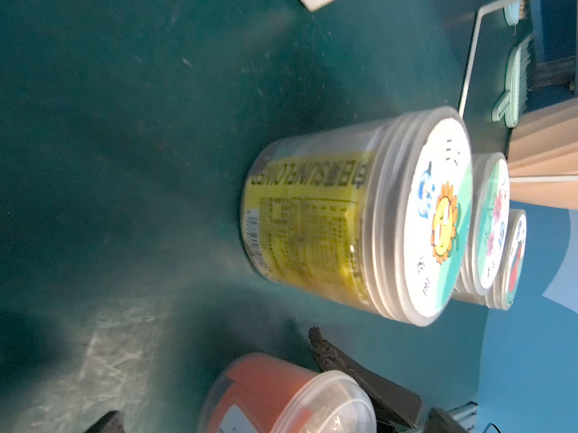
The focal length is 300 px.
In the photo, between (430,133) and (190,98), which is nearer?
(430,133)

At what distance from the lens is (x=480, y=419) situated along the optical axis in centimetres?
62.5

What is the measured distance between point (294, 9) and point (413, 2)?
15.0 cm

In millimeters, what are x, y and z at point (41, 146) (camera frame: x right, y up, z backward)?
(-78, 21, -93)

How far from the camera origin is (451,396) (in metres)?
0.49

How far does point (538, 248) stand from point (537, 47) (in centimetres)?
37.1

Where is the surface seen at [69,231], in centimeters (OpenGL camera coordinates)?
(-7.5, -0.5, -9.9)

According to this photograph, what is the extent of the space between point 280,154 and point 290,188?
0.88 inches

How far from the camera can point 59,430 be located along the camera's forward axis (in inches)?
3.91

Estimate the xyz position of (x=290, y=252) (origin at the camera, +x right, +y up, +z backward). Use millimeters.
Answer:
(0, -15, -128)

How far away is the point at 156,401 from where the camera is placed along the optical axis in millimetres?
126

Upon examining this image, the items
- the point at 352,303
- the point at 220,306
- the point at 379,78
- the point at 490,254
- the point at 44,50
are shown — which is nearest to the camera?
the point at 44,50

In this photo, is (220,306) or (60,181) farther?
(220,306)

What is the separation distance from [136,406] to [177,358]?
2.3 centimetres

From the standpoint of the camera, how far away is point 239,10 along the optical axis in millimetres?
143

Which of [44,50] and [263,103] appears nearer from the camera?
[44,50]

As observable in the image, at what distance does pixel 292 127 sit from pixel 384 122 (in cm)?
7.0

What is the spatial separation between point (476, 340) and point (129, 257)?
2.108 feet

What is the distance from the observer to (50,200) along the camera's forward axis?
0.313 feet

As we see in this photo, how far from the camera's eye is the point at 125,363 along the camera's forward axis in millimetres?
115

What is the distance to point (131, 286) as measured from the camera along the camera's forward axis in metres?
0.12

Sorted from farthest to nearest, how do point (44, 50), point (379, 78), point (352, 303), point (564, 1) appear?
point (564, 1) > point (379, 78) > point (352, 303) > point (44, 50)

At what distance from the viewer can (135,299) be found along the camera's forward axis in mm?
117
